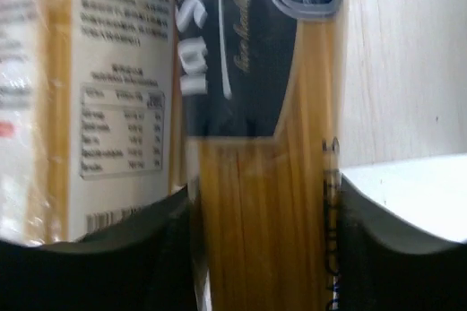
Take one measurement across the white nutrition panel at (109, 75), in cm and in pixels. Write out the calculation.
True size ≈ 3.5 cm
Edges: (70, 75), (172, 75)
Size in pixels = 172 - 70 = 102 px
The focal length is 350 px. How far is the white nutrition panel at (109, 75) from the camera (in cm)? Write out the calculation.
Depth = focal length × true size / size in pixels = 350 × 3.5 / 102 = 12.0 cm
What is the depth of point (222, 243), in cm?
9.7
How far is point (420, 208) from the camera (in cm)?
23.1
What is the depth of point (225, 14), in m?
0.09
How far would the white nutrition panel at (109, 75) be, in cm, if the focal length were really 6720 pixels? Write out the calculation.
Depth = focal length × true size / size in pixels = 6720 × 3.5 / 102 = 230.6 cm
